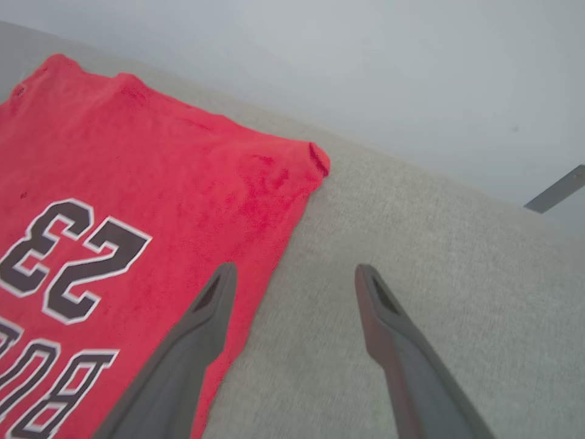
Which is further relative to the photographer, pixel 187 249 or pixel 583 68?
pixel 583 68

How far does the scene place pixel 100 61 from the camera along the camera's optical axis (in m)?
0.357

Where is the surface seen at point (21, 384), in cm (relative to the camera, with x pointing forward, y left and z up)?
(19.1, 17.9, -10.9)

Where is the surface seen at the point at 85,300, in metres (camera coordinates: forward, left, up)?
(0.216, 0.150, -0.059)

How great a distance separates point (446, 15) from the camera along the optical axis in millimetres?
311

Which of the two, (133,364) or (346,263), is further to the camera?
(346,263)

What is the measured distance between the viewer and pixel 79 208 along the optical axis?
0.814 feet

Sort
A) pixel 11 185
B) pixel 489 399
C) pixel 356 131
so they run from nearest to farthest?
pixel 489 399 → pixel 11 185 → pixel 356 131

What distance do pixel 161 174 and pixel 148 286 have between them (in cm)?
10.2

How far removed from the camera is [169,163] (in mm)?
278

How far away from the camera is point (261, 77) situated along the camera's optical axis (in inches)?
19.07

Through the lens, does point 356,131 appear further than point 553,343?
Yes

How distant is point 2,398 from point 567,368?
398 mm

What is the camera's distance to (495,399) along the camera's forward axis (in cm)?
20.7

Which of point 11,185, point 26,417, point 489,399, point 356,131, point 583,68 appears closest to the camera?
point 26,417

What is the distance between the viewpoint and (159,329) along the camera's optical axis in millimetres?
210

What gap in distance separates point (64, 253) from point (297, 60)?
1.221 ft

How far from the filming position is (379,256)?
249 mm

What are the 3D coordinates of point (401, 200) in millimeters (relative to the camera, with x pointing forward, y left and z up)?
(285, -102, 18)

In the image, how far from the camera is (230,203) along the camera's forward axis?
260 millimetres

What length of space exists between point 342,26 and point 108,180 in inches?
12.51

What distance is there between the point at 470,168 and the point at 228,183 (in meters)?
0.390

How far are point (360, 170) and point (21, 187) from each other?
0.307 m
